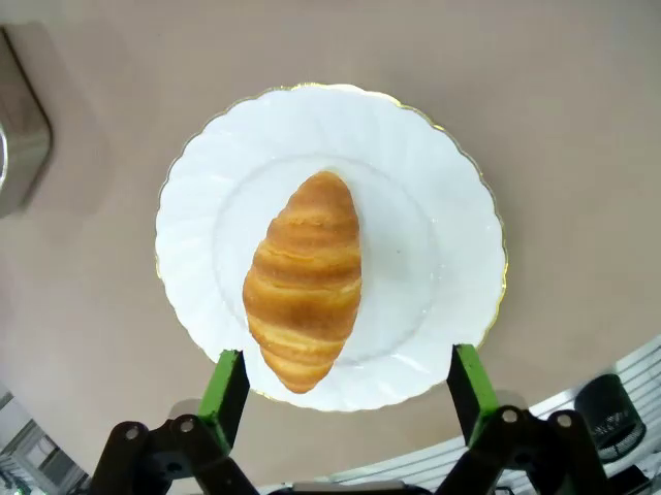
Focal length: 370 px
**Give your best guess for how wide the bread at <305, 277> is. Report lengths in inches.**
roughly 2.5 in

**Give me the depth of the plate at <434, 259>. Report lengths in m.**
roughly 0.211 m

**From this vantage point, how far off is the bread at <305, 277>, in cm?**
roughly 19.2 cm

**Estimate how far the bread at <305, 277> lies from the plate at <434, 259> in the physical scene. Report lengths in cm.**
roughly 7.6 cm

